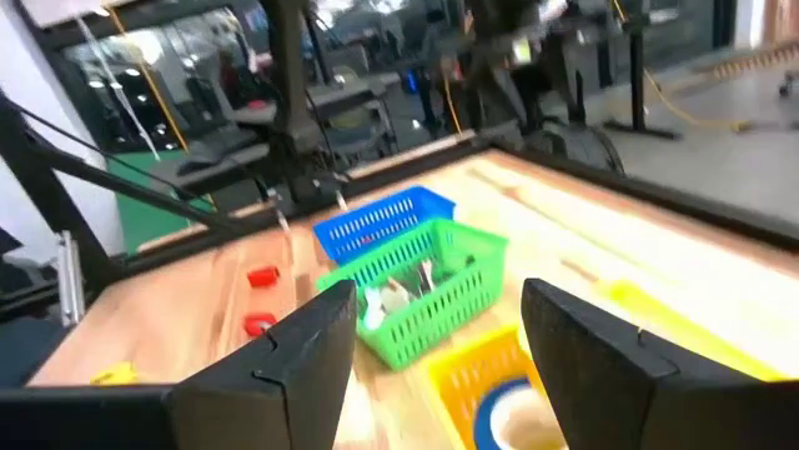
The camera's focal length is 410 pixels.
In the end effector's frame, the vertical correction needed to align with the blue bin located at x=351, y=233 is 137 millimetres down.
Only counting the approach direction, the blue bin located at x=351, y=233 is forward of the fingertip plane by 391 millimetres.
